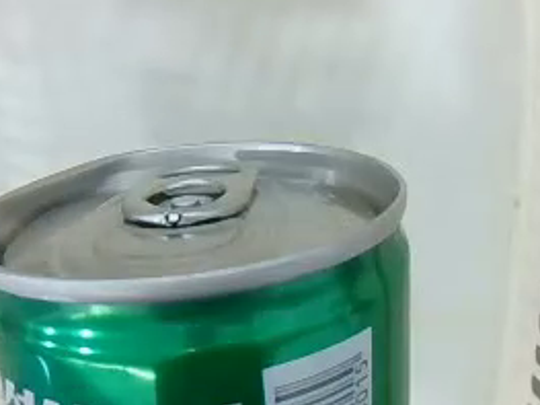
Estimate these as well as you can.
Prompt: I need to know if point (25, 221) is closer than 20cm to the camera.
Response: Yes.

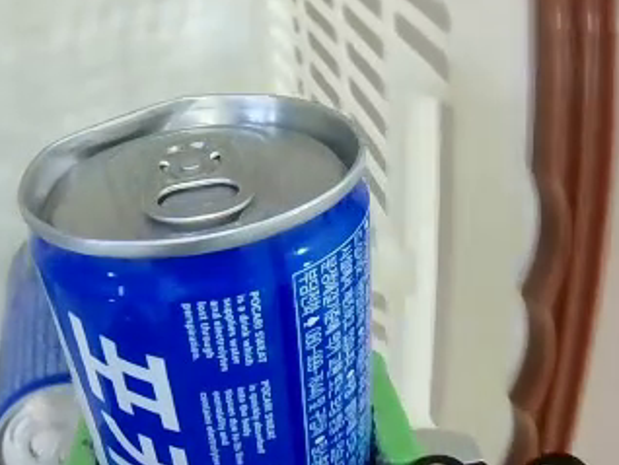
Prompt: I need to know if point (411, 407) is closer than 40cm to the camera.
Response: Yes.

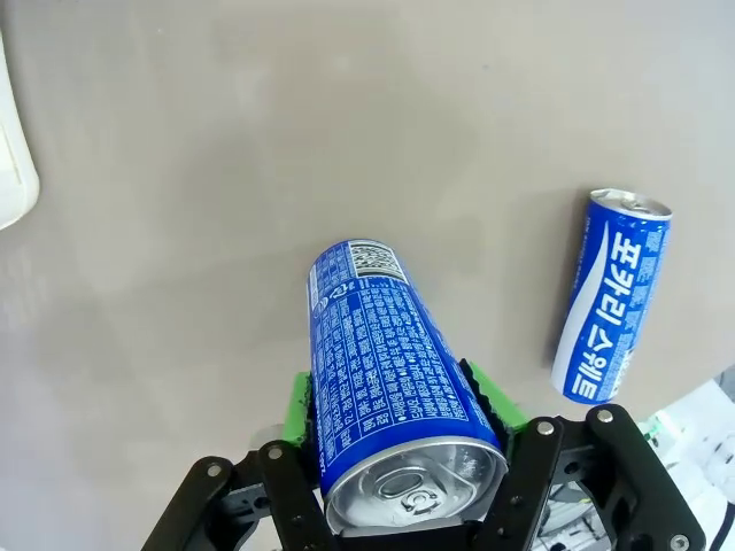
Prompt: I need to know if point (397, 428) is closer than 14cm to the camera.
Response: Yes.

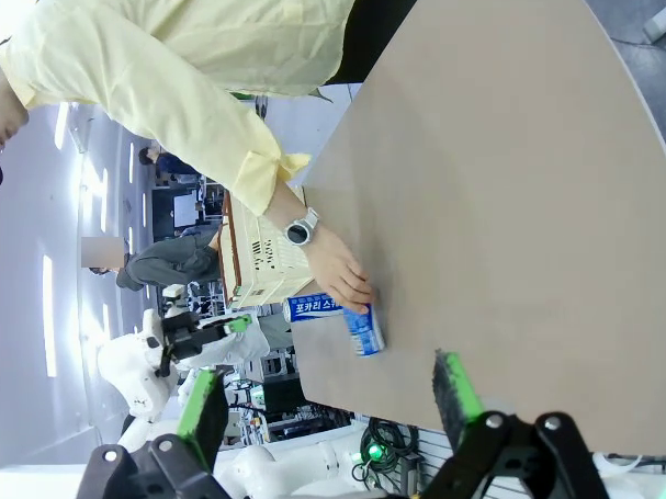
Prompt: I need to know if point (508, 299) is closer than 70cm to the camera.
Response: Yes.

